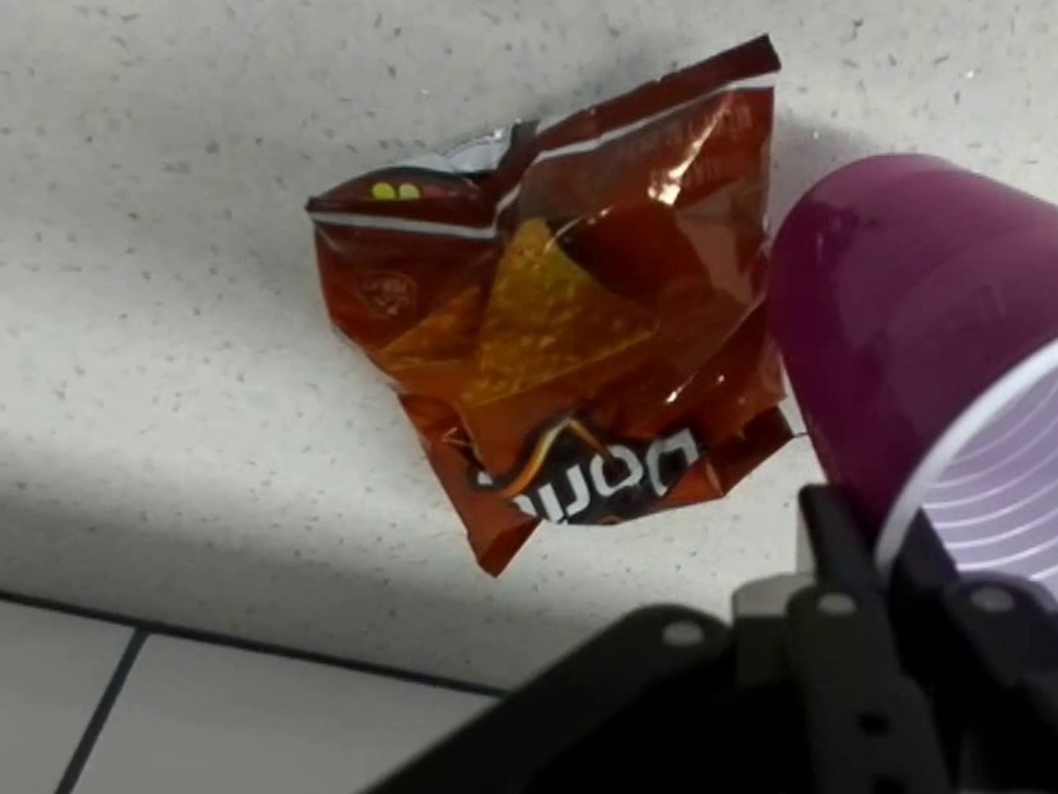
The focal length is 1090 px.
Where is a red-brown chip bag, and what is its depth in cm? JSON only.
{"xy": [540, 257], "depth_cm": 23.7}
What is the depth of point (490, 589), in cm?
39.4
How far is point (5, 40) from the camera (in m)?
0.269
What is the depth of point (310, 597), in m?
0.401
